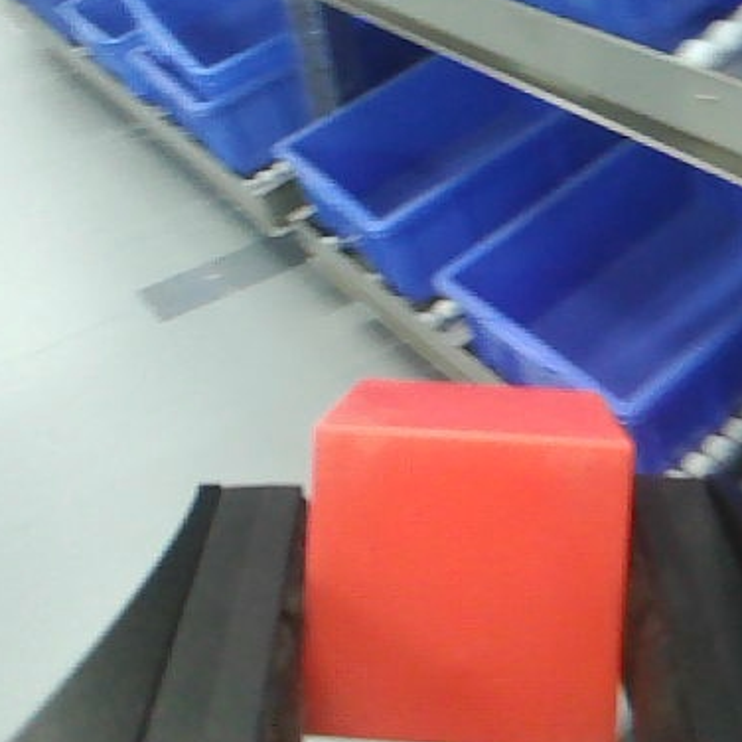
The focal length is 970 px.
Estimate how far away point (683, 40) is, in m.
0.796
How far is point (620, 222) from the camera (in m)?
1.045
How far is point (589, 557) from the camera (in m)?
0.106
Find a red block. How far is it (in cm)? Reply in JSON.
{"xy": [468, 514], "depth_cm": 10.5}
